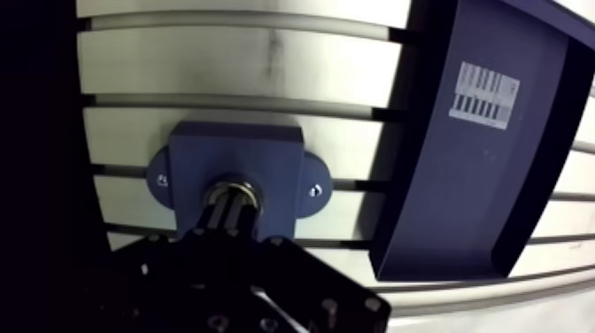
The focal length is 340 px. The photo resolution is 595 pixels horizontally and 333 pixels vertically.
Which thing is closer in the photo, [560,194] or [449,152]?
[449,152]

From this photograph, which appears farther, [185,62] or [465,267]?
[465,267]

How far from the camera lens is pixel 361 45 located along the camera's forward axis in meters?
0.18

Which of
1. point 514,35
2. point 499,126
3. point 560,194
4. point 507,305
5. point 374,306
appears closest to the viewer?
point 374,306

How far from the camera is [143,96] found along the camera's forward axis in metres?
0.19

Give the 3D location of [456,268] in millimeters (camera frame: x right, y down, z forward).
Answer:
(129, 74, 241)

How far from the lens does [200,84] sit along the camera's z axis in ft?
0.61

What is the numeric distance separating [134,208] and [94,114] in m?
0.07

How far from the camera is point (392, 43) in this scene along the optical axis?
180 millimetres

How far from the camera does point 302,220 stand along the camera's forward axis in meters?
0.23

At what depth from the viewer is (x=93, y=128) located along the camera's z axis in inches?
7.66

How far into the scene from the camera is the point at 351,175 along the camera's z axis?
21.9cm

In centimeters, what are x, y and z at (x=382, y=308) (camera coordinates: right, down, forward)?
(2.6, 4.0, 9.3)

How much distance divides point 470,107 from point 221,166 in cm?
15.7

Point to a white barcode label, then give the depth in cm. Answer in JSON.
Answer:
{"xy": [483, 96], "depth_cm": 18.9}

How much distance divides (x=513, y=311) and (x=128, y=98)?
16.28 inches

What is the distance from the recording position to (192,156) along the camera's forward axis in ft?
0.59

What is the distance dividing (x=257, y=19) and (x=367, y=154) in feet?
0.35
